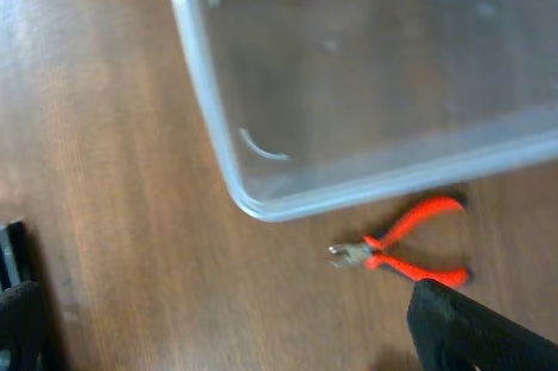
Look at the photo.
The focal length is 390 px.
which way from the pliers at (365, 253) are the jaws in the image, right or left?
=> Left.
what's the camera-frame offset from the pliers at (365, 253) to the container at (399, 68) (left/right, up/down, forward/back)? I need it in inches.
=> Right by 1.0 inches, up by 5.5 inches and back by 0.2 inches.
